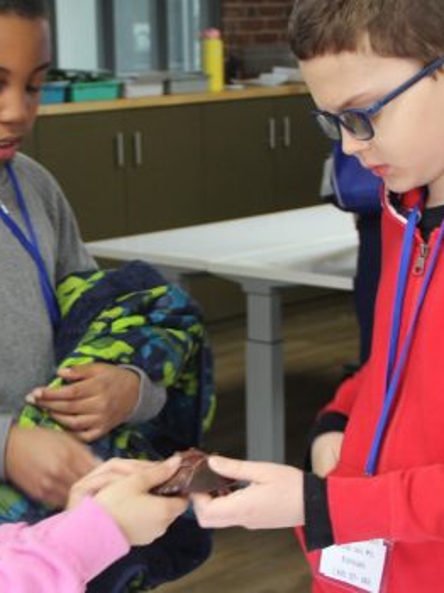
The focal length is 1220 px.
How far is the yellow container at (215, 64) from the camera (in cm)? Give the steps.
Edge pixels: (211, 27), (215, 92)
True span ≈ 32.6 cm
Apparent span = √((215 - 211)² + (92 - 27)²) = 65 px
Depth = focal length · true span / apparent span = 1220 · 32.6 / 65 = 611.9 cm
